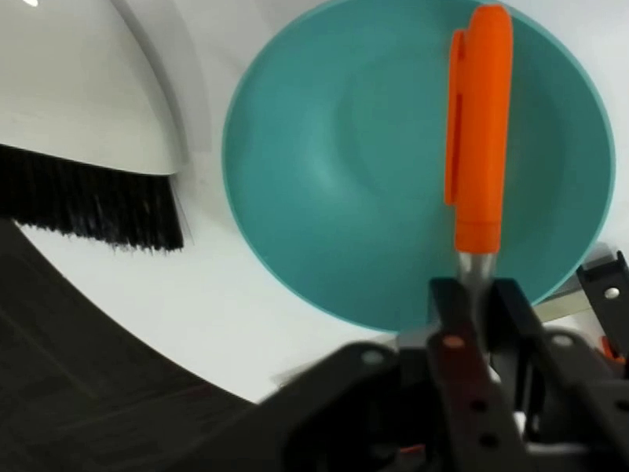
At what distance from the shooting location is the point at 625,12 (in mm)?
260

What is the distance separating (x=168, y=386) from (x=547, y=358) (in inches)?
54.10

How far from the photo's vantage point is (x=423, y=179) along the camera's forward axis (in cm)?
32.0

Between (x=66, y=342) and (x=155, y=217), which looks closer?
(x=155, y=217)

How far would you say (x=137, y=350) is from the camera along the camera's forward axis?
1.337 metres

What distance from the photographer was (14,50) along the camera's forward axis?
28.3 centimetres

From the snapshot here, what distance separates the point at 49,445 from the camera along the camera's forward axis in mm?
1610

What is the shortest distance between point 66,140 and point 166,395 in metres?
1.202

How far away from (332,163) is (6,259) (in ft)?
3.710

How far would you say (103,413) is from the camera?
149.2 cm

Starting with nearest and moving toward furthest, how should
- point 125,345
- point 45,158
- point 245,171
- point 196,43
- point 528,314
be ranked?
point 528,314
point 245,171
point 196,43
point 45,158
point 125,345

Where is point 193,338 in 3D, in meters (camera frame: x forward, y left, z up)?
(0.428, 0.087, -0.075)

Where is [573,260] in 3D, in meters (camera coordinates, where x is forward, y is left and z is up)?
(0.268, -0.125, -0.012)

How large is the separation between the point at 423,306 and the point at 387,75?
0.124m

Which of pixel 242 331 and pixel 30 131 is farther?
pixel 242 331

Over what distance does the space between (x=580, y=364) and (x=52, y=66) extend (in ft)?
0.888

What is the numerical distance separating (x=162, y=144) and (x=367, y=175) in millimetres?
111

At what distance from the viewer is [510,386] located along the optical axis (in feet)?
0.450

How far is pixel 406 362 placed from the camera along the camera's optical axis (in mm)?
127

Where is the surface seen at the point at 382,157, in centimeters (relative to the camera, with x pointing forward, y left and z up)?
(31.7, -3.8, 4.3)

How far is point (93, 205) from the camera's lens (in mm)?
350

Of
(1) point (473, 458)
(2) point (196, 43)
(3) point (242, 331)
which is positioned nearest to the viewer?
(1) point (473, 458)
